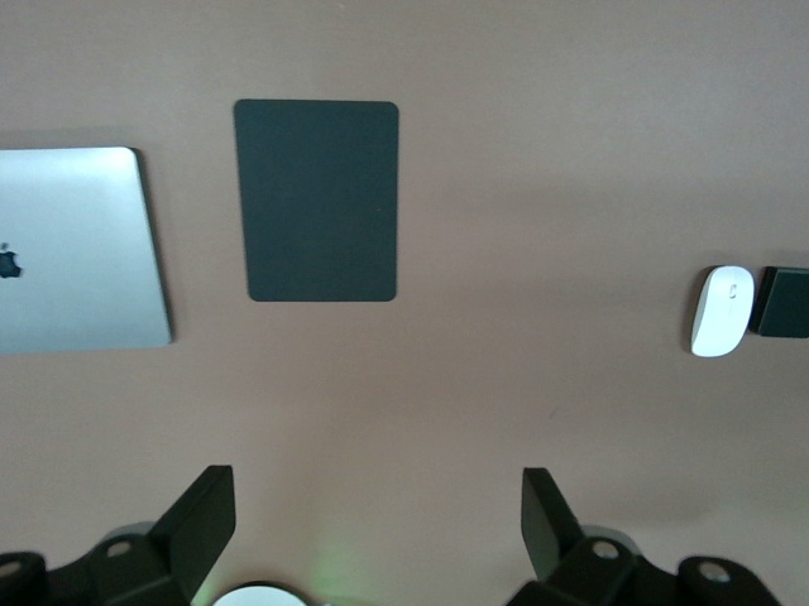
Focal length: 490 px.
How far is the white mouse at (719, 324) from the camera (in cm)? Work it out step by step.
Physical size ≈ 11.0 cm
Edge pixels: (712, 356), (734, 267)
Size in the image = √((734 - 712)² + (356 - 267)²) = 92 px
Distance from the camera = focal length × physical size / size in the image = 490 × 11.0 / 92 = 58.6 cm
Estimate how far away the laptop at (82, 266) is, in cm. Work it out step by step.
Physical size ≈ 21.4 cm
Edge pixels: (78, 149), (85, 348)
Size in the image = √((85 - 78)² + (348 - 149)²) = 199 px
Distance from the camera = focal length × physical size / size in the image = 490 × 21.4 / 199 = 52.7 cm
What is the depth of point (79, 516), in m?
0.618
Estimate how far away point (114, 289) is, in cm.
52.1
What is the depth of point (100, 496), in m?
0.611
